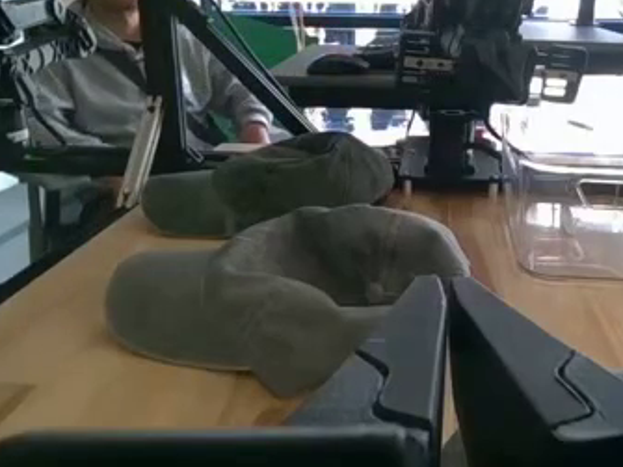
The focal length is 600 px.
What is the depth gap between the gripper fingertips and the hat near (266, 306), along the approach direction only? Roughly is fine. approximately 25 centimetres
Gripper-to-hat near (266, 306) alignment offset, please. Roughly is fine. left: 10 centimetres, down: 15 centimetres
